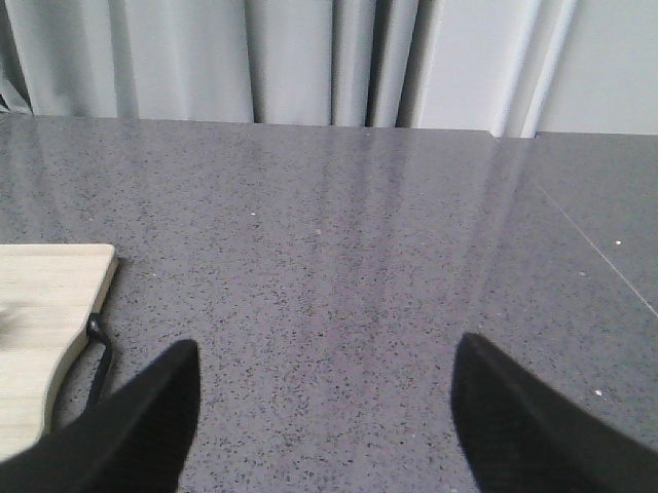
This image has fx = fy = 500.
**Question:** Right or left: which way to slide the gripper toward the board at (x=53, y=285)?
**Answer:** left

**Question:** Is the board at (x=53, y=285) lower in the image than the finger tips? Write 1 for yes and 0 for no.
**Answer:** 0

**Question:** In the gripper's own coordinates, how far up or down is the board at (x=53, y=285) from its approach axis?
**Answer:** down: 98 mm

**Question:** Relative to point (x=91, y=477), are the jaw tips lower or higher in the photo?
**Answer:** higher

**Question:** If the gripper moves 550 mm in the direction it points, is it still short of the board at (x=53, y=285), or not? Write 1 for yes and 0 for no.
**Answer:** 0

